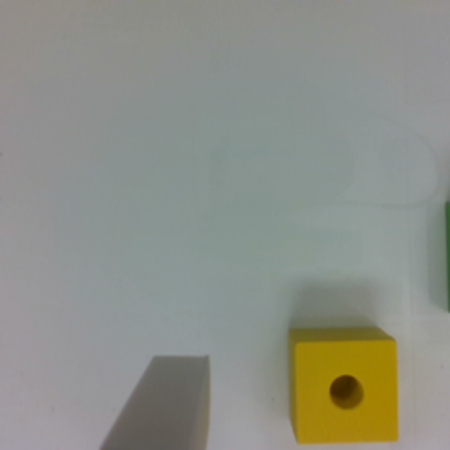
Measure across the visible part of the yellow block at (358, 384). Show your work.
True size ~ 4.9 cm
Edges: (290, 386), (397, 384)
Size in the image = sqrt((397 - 290)**2 + (386 - 384)**2) = 107 px
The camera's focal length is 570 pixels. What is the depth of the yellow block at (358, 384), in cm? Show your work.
Distance = focal length * true size / size in the image = 570 * 4.9 / 107 = 26.1 cm
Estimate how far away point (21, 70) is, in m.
0.29
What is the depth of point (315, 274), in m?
0.29
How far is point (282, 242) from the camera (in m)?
0.29
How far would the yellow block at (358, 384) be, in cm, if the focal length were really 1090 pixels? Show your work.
Distance = focal length * true size / size in the image = 1090 * 4.9 / 107 = 49.9 cm
